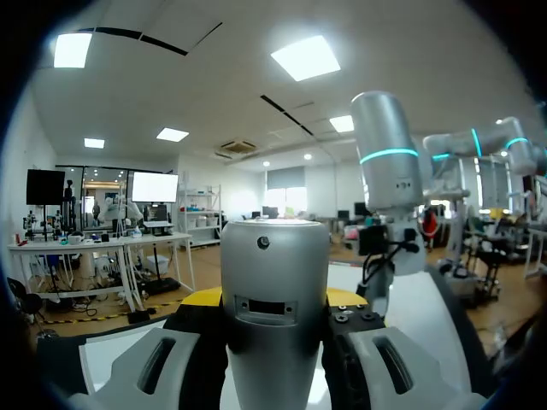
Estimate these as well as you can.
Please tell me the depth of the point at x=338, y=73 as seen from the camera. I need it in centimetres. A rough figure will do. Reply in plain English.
The estimated depth of the point at x=338, y=73 from the camera is 164 centimetres.
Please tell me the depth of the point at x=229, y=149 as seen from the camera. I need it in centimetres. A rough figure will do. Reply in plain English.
The estimated depth of the point at x=229, y=149 from the camera is 438 centimetres.
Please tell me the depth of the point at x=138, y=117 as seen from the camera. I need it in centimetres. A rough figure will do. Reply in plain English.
The estimated depth of the point at x=138, y=117 from the camera is 210 centimetres.
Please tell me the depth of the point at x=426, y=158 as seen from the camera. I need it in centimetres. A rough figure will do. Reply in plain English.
The estimated depth of the point at x=426, y=158 from the camera is 25 centimetres.
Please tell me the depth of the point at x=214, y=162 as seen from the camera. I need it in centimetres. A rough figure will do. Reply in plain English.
The estimated depth of the point at x=214, y=162 from the camera is 523 centimetres.
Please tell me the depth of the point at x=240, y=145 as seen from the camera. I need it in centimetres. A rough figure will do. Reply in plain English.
The estimated depth of the point at x=240, y=145 from the camera is 418 centimetres.
